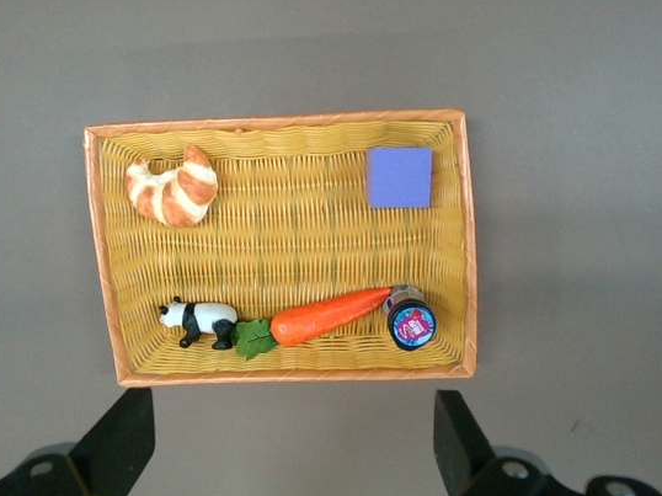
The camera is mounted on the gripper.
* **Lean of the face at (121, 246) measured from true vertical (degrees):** 25 degrees
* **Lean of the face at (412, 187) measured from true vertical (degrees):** 89 degrees
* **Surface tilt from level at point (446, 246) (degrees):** 65 degrees
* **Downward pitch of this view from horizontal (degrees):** 82 degrees
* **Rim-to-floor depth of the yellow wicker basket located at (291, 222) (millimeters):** 63 mm
